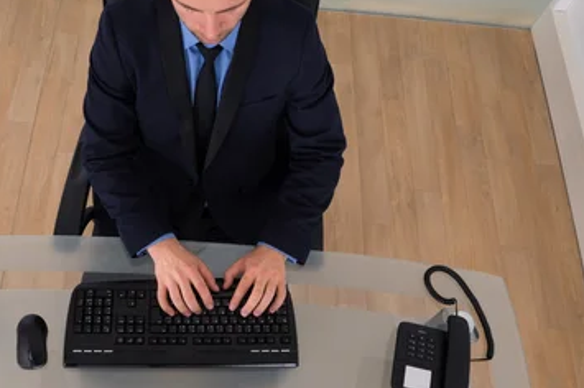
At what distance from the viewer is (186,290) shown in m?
1.29

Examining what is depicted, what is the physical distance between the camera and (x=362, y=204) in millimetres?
2510

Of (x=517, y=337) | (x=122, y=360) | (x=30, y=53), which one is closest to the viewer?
(x=122, y=360)

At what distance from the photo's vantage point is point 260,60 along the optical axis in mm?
1370

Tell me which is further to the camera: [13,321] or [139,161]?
[139,161]

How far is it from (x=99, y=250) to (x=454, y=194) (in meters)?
1.58

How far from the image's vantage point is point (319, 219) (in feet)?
5.11

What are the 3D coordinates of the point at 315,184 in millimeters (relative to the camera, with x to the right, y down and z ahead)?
(50, -21, 1514)

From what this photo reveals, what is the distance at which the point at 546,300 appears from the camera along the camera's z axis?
96.8 inches

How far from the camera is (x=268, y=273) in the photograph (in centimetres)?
135

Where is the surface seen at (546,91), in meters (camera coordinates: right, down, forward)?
(1.06, -0.43, 2.89)

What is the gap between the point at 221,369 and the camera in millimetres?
1291

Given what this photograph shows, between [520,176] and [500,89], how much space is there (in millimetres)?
416

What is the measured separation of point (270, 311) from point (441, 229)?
1.34m

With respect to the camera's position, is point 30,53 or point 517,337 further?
point 30,53

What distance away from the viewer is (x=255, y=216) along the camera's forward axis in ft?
5.41

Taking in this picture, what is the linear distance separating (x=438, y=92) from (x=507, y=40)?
0.47 meters

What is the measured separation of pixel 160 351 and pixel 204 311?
118 mm

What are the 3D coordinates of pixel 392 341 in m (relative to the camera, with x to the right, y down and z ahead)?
(0.20, 0.30, 1.39)

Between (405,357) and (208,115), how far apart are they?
0.65 metres

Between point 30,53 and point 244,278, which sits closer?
point 244,278

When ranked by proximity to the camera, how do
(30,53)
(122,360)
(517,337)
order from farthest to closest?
(30,53)
(517,337)
(122,360)

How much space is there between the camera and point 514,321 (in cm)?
148
